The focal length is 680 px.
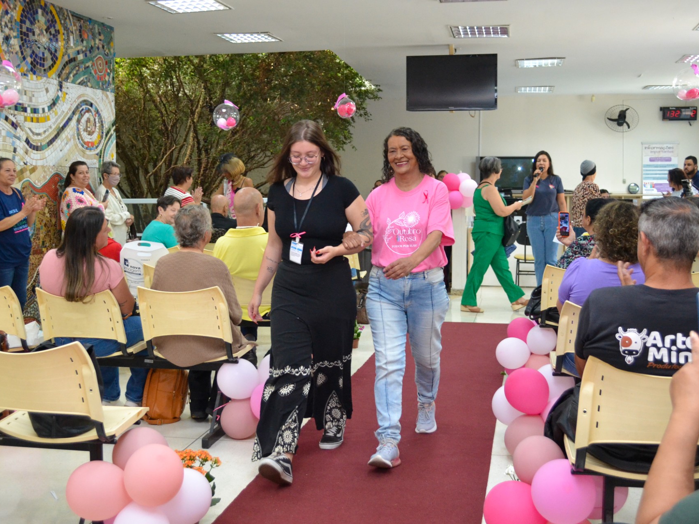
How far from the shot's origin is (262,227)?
14.1ft

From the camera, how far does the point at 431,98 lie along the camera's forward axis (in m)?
9.32

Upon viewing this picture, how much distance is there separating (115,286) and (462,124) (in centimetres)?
1253

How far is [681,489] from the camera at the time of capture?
3.63ft

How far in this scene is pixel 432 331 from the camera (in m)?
3.19

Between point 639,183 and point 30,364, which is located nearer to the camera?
point 30,364

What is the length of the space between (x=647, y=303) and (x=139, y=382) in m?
2.87

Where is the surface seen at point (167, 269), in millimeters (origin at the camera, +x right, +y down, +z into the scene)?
(-944, 39, 3516)

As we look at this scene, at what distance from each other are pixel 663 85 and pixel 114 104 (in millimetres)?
10254

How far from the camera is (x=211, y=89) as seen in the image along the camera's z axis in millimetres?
12598

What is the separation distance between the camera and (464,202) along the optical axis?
690cm

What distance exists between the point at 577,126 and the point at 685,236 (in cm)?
1379

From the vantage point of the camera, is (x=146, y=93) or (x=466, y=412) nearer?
(x=466, y=412)

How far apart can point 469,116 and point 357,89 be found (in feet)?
11.4

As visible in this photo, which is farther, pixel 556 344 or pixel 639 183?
pixel 639 183

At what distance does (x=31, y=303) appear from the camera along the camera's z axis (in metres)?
6.90

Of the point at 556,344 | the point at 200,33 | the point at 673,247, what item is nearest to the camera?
the point at 673,247

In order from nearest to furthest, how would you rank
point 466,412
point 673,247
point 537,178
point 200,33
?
point 673,247 < point 466,412 < point 537,178 < point 200,33

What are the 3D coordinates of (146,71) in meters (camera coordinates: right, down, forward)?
(-3.80, -3.57, 12.68)

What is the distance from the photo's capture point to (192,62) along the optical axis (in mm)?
12316

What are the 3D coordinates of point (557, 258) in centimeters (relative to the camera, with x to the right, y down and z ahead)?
(234, -3, 762)

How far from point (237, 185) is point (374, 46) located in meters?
3.90

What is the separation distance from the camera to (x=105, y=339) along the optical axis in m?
3.64
